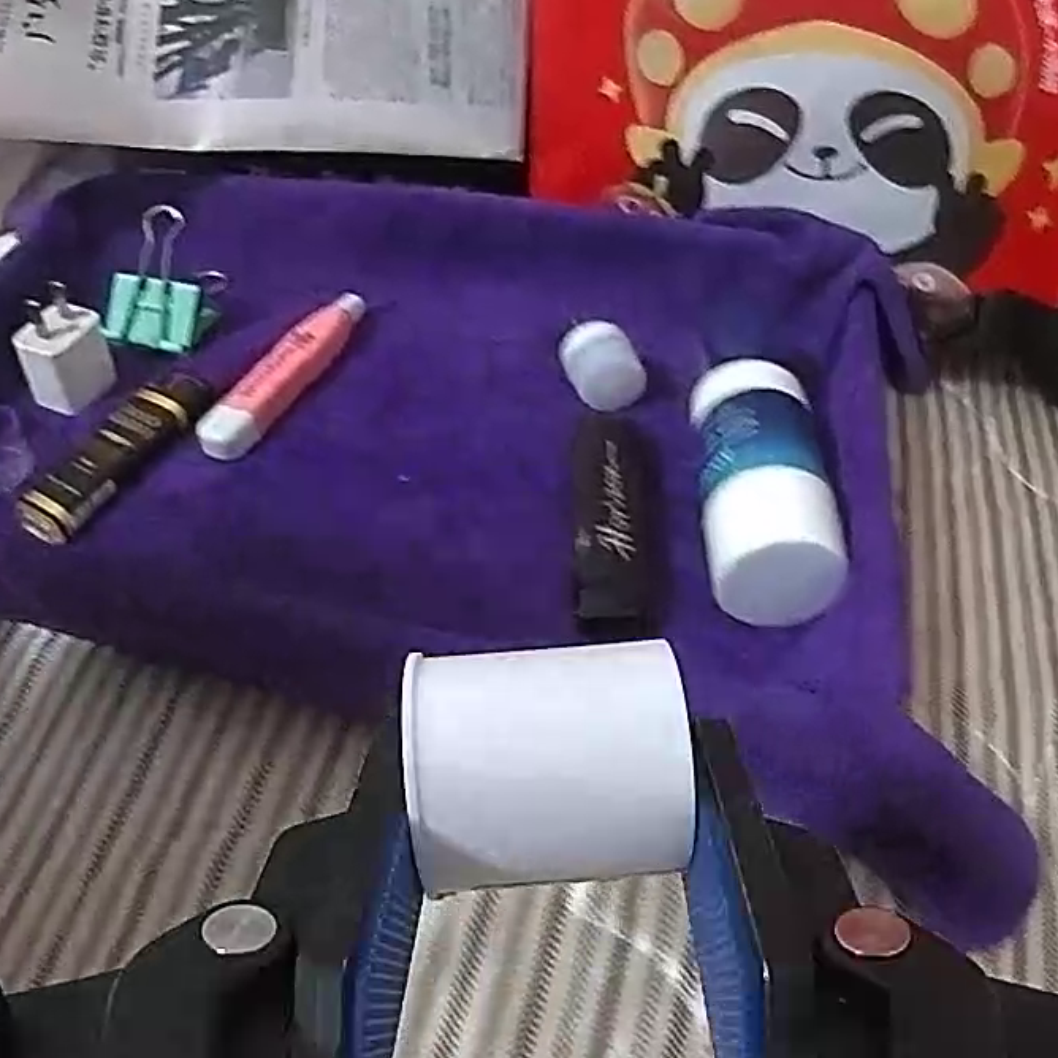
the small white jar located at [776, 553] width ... 0.035 m
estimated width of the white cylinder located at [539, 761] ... 0.031 m
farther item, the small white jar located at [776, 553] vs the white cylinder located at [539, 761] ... the small white jar
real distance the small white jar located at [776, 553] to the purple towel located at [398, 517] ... 0.113 m
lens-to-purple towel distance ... 0.287 m
